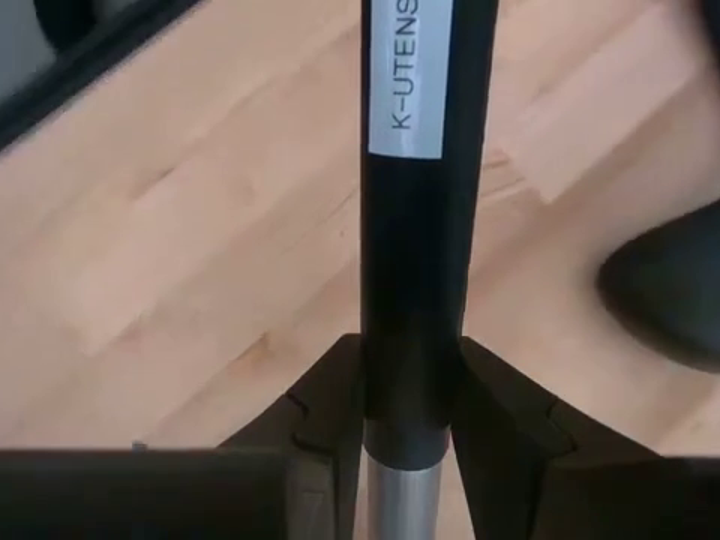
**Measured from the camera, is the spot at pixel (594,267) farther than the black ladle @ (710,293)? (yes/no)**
yes

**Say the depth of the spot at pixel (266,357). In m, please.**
0.245 m from the camera.

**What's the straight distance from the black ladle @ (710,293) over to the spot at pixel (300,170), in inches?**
About 8.1 in, straight-line.

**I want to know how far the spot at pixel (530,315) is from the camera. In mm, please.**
257 mm from the camera.

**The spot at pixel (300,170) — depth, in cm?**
About 24.8 cm from the camera.

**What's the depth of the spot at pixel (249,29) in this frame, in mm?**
Roughly 248 mm from the viewpoint.

